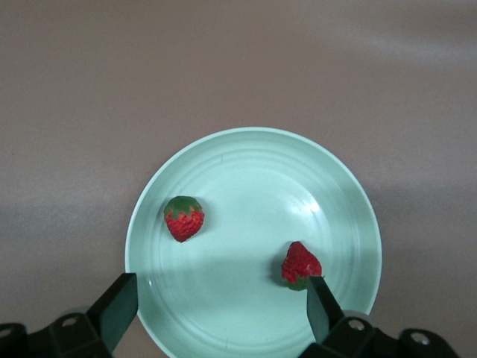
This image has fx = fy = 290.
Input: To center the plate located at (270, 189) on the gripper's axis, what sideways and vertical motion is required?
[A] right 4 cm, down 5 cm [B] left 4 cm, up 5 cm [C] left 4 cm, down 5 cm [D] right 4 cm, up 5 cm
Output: D
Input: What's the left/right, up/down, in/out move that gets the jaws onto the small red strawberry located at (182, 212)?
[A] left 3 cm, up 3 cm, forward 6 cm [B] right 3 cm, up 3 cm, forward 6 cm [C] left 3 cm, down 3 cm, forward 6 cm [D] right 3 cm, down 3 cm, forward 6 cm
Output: A
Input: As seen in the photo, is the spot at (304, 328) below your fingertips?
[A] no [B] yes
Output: B
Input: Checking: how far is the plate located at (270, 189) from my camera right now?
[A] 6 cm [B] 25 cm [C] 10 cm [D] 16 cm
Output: B
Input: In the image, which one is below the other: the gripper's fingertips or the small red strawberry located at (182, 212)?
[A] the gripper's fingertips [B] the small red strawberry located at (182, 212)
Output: A
